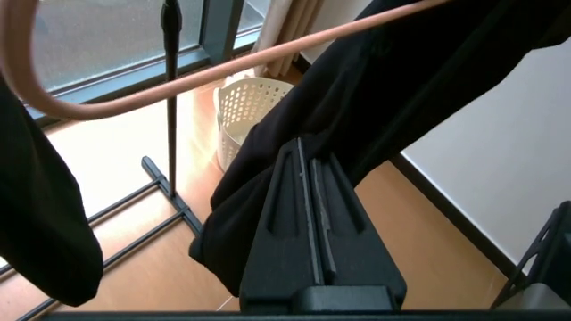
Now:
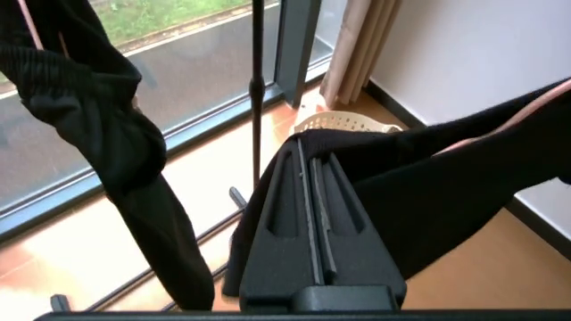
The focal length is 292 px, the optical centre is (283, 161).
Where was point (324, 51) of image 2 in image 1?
[255, 19]
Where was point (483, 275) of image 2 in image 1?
[393, 244]
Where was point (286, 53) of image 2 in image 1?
[214, 11]
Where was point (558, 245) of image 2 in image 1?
[451, 215]
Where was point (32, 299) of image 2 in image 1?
out of view
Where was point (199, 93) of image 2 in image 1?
[105, 44]
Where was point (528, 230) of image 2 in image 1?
[430, 203]
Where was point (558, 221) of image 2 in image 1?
[452, 194]
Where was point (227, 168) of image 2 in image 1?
[141, 135]
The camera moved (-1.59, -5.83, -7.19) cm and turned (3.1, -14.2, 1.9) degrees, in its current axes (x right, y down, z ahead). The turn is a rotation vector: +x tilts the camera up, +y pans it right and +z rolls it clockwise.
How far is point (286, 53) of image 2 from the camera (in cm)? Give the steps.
In image 1: (214, 11)
Lens distortion: small
Corrected for the turn = (214, 11) rotated by (-3.1, 14.2, -1.9) degrees = (284, 35)
Disparity in y = 35 - 53 = -18 px
Pixels from centre = 35 - 161 = -126 px
Depth = (focal length * move down - pixels from centre * move ahead) / disparity = (292 * (-5.83) - (-126) * (-7.19)) / (-18) = (-1702.36 - 905.94) / (-18) = -2608.3 / (-18) = 144.9 cm
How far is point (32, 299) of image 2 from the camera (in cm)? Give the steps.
In image 1: out of view, so can't triangulate
Depth by eye ≈ 104.5 cm
